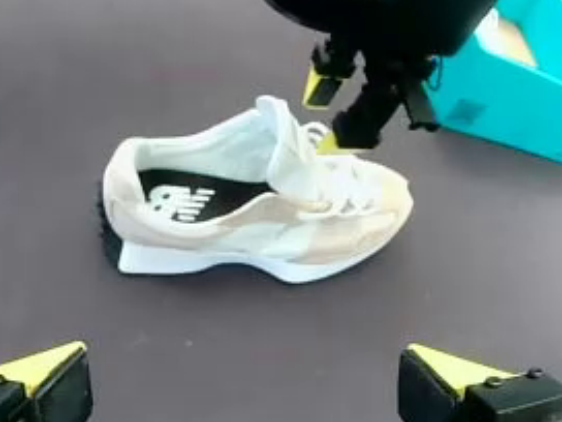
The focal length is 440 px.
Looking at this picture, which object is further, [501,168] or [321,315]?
[501,168]

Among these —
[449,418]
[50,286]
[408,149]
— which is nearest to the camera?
[449,418]

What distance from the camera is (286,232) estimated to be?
351 mm

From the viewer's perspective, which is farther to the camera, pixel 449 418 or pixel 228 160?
pixel 228 160

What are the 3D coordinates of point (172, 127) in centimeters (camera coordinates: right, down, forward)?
(-11.6, -9.0, 45.0)

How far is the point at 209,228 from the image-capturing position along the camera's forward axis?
0.32 m

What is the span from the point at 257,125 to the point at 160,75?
8.08 inches

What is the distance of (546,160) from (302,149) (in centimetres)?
47.5

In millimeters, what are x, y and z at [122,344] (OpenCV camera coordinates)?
(-132, 114, 339)

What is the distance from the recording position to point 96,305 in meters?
0.35

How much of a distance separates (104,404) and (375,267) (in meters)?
0.28

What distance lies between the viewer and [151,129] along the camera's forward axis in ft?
1.45

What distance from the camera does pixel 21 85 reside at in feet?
1.41

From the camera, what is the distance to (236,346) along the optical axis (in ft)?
1.19

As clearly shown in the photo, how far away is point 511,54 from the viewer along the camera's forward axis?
2.254 feet

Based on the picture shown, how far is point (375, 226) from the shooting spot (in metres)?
0.39

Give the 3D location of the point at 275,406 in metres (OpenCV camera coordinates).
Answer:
(-0.002, 0.167, 0.347)

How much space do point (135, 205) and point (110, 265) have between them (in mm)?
100

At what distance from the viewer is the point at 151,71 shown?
48.0 cm

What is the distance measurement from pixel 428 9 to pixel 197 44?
397 mm

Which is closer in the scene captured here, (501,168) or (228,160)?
(228,160)

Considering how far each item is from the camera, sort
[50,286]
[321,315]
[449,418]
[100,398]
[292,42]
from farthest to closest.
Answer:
1. [292,42]
2. [321,315]
3. [50,286]
4. [100,398]
5. [449,418]

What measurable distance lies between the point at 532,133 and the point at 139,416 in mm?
591
